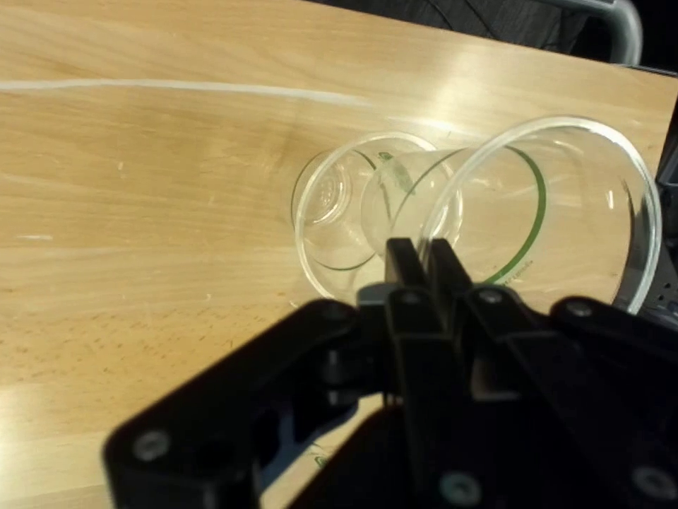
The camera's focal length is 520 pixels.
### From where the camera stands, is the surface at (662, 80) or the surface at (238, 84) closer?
The surface at (238, 84)

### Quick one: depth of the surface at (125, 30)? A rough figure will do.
29 centimetres

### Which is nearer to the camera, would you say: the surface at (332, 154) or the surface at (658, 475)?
The surface at (658, 475)

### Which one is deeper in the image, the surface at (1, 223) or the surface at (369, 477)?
The surface at (1, 223)

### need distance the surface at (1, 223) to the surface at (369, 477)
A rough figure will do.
30 centimetres

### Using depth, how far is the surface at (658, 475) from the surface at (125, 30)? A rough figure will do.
32 centimetres

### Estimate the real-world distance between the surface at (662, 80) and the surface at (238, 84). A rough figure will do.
39 centimetres

